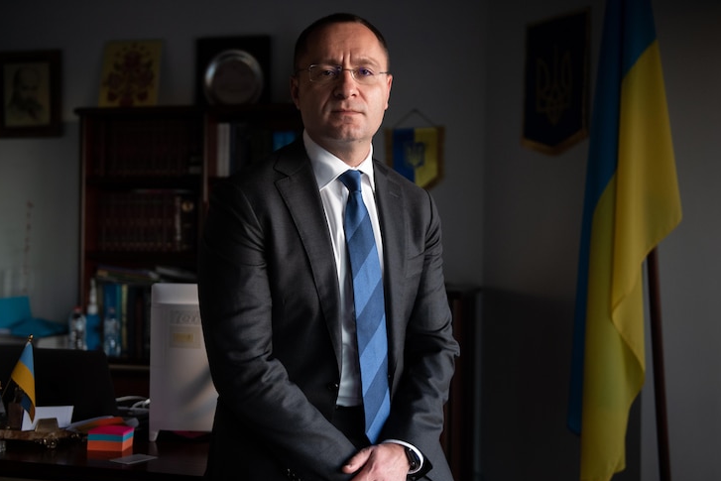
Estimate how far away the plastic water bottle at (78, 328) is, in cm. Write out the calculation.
Edge pixels: (77, 306), (77, 349)
Real span ~ 22.3 cm
Span in pixels = 349 - 306 = 43 px
Focal length ~ 780 px
Distance = focal length * real span / span in pixels = 780 * 22.3 / 43 = 404.5 cm
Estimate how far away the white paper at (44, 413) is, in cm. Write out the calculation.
Edge pixels: (22, 419), (72, 416)
Real span ~ 12.7 cm
Span in pixels = sqrt((72 - 22)**2 + (419 - 416)**2) = 50 px
Distance = focal length * real span / span in pixels = 780 * 12.7 / 50 = 198.1 cm
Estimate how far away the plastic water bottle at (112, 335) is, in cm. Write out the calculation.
Edge pixels: (112, 307), (112, 357)
Real span ~ 25.6 cm
Span in pixels = 357 - 307 = 50 px
Distance = focal length * real span / span in pixels = 780 * 25.6 / 50 = 399.4 cm
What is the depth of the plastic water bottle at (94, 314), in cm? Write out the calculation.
Edge pixels: (93, 277), (93, 350)
Real span ~ 37.6 cm
Span in pixels = 350 - 277 = 73 px
Distance = focal length * real span / span in pixels = 780 * 37.6 / 73 = 401.8 cm
